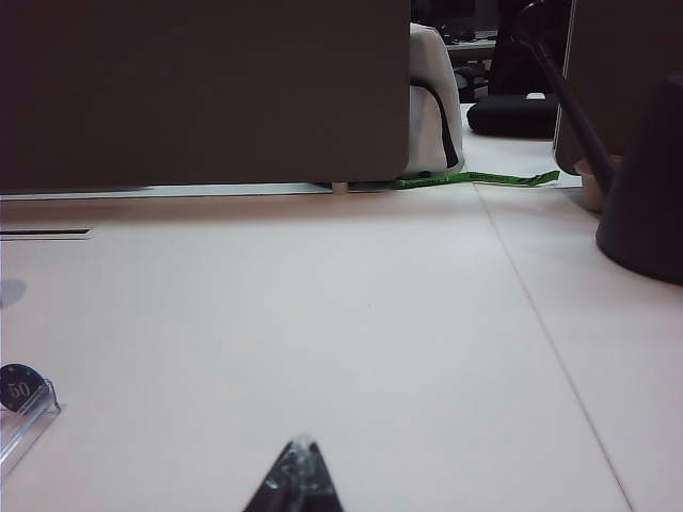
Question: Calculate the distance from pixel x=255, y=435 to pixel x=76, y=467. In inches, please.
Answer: 4.2

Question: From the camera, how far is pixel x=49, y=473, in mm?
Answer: 291

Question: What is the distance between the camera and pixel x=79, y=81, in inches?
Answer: 26.5

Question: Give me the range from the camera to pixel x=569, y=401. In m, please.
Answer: 0.322

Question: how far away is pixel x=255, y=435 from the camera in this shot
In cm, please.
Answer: 30.9

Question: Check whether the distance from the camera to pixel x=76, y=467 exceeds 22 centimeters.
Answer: yes

